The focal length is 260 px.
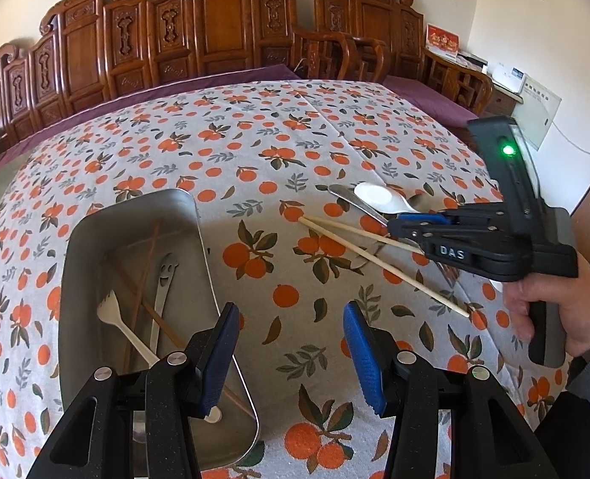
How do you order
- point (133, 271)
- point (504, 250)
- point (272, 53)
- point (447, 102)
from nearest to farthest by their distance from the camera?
point (504, 250), point (133, 271), point (447, 102), point (272, 53)

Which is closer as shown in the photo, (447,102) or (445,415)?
(445,415)

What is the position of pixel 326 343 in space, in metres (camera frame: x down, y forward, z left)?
(0.078, 0.185, -0.024)

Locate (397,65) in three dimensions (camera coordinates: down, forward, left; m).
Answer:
(-1.006, 1.174, -0.594)

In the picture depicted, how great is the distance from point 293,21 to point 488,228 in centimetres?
129.7

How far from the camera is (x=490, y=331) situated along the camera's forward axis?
190 mm

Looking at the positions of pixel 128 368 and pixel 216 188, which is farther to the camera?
pixel 216 188

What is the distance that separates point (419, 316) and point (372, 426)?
0.102 m

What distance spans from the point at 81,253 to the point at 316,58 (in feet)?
3.289

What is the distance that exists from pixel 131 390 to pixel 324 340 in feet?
0.489

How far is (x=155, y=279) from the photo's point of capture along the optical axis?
0.676 feet

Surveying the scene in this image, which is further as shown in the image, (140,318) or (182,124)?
(182,124)

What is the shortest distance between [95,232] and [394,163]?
381mm

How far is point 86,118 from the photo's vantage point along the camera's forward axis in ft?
2.414

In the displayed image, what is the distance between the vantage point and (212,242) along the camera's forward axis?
9.38 inches

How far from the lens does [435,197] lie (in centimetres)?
31.0

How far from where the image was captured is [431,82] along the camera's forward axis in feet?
3.828

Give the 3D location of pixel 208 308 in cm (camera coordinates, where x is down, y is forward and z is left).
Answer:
(5.5, 19.5, 6.9)

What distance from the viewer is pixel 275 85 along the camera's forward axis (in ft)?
1.809

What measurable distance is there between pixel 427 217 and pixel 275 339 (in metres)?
0.175

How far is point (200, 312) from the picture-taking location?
0.192m

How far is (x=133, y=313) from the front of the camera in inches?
7.13

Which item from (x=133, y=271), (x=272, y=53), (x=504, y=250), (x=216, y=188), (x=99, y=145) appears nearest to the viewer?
(x=504, y=250)
